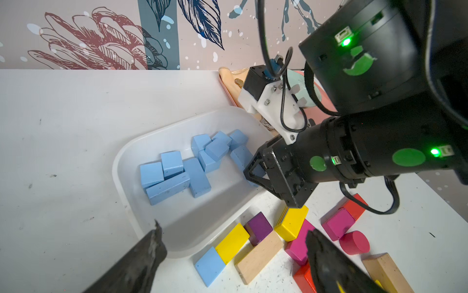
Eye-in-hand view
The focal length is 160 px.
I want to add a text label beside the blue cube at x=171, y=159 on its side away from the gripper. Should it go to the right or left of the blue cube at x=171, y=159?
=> left
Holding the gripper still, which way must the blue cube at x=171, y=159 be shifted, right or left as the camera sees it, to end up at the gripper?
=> right
